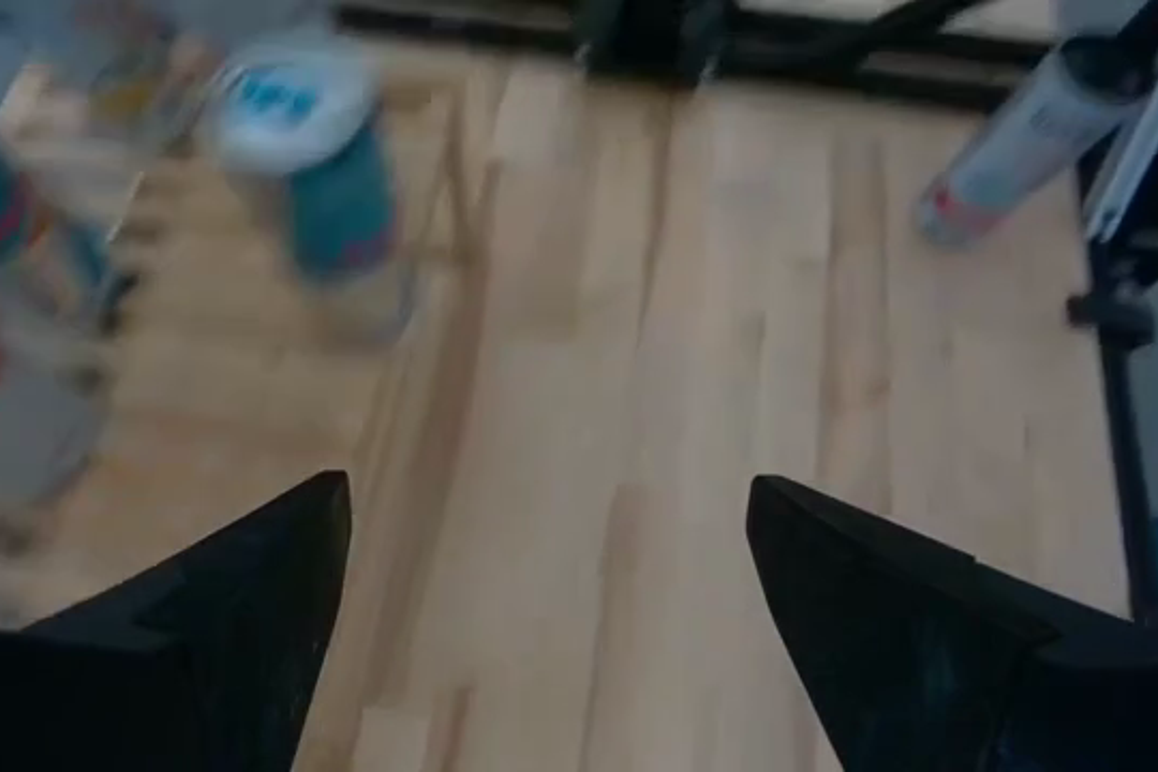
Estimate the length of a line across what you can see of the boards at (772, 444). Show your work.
Physical size ≈ 44.9 cm
Edges: (468, 413), (1112, 480)
Size in the image = √((1112 − 468)² + (480 − 413)²) = 647 px
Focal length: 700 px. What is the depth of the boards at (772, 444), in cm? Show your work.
Depth = focal length × physical size ÷ size in the image = 700 × 44.9 ÷ 647 = 48.6 cm
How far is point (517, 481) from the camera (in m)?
0.477
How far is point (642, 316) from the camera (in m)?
0.522
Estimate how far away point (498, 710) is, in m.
0.425
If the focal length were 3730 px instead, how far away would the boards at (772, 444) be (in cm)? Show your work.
Depth = focal length × physical size ÷ size in the image = 3730 × 44.9 ÷ 647 = 258.9 cm
